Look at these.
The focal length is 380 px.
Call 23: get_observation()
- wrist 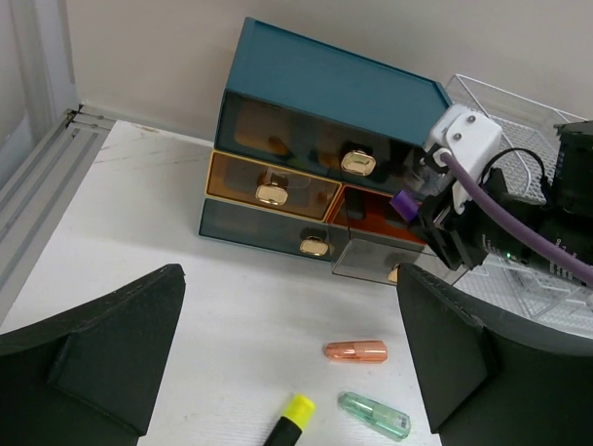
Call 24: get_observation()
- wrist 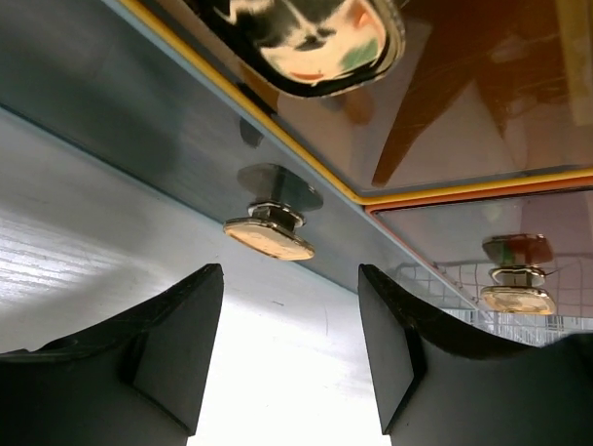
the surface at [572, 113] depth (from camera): 8 cm.
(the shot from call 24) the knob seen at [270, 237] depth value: 15 cm.
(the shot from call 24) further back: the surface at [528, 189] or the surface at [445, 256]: The surface at [445, 256].
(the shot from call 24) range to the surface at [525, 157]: 10 cm.
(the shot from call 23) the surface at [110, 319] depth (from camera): 9 cm.
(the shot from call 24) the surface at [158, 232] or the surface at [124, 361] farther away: The surface at [158, 232].
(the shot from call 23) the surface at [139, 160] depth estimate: 62 cm.
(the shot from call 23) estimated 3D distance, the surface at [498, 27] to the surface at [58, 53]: 73 cm.
